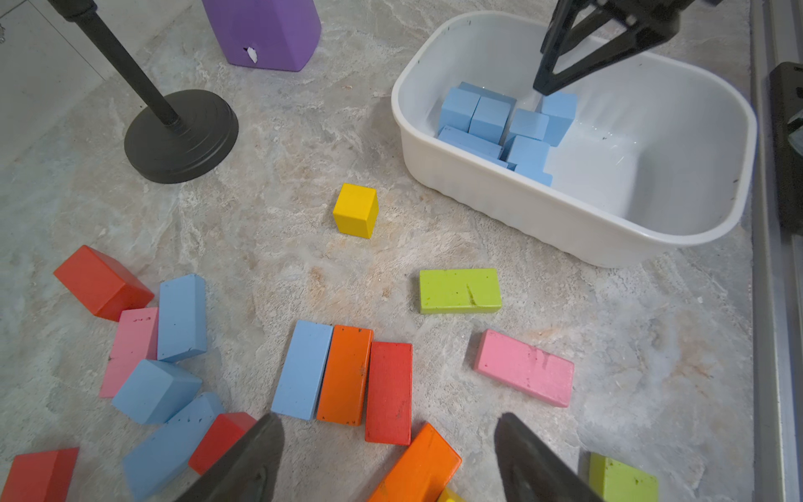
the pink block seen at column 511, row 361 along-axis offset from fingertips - 0.08 m
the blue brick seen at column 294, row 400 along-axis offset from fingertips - 0.06 m
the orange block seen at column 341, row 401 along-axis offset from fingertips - 0.06 m
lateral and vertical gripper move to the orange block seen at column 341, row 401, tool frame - 0.03 m left and 0.07 m down
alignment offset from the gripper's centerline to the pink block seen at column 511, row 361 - 0.08 m right and 0.05 m down
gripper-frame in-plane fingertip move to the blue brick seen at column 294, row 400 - 0.06 m left and 0.07 m down
